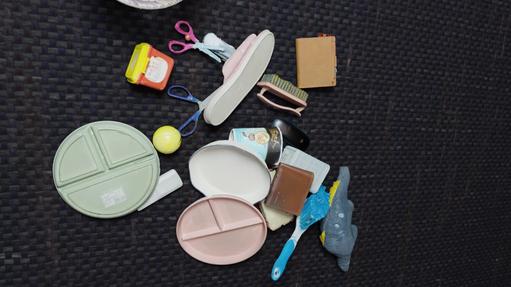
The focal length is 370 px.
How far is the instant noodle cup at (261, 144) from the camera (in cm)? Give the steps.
Opposite edges: (228, 139), (282, 139)
Actual size across the line of sight ≈ 13.9 cm
Size in the image = 282 - 228 = 54 px
Depth = focal length · actual size / size in the image = 370 · 13.9 / 54 = 95.2 cm
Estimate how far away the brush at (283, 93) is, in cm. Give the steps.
Opposite edges: (258, 81), (305, 108)
Actual size across the line of sight ≈ 14.1 cm
Size in the image = √((305 - 258)² + (108 - 81)²) = 54 px
Depth = focal length · actual size / size in the image = 370 · 14.1 / 54 = 96.6 cm
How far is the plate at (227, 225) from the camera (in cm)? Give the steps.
Opposite edges: (175, 229), (267, 229)
Actual size across the line of sight ≈ 23.4 cm
Size in the image = 267 - 175 = 92 px
Depth = focal length · actual size / size in the image = 370 · 23.4 / 92 = 94.1 cm
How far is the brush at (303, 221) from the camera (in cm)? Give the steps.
Opposite edges: (325, 186), (274, 280)
Actual size across the line of sight ≈ 27.9 cm
Size in the image = √((325 - 274)² + (280 - 186)²) = 107 px
Depth = focal length · actual size / size in the image = 370 · 27.9 / 107 = 96.5 cm
